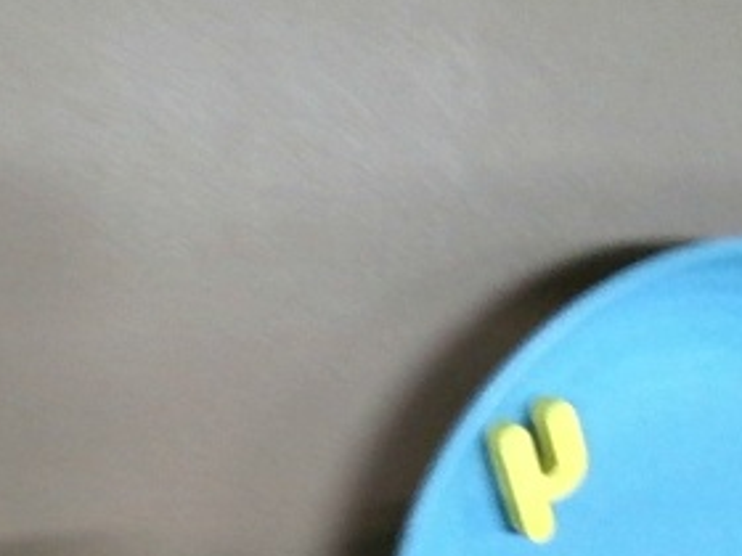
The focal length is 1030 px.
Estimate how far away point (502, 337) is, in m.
0.26
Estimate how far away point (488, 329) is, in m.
0.26
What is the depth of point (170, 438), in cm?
23.9
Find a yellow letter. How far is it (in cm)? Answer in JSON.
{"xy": [539, 469], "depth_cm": 26.0}
